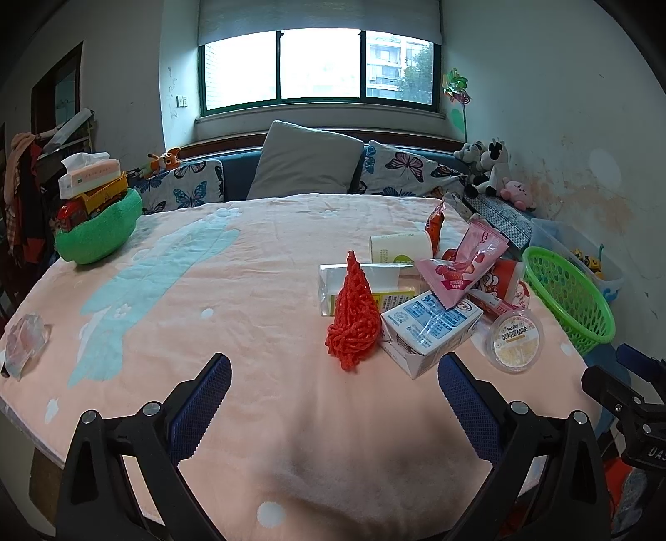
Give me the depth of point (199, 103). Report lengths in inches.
61.0
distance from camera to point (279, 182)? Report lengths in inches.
46.0
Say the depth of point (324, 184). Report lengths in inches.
46.6
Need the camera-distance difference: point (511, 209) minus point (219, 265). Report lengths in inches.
23.9
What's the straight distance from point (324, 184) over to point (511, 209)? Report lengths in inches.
37.2
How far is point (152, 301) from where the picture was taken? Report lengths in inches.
12.7
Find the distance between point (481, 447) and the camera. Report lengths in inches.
2.4
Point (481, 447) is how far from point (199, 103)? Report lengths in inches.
96.8
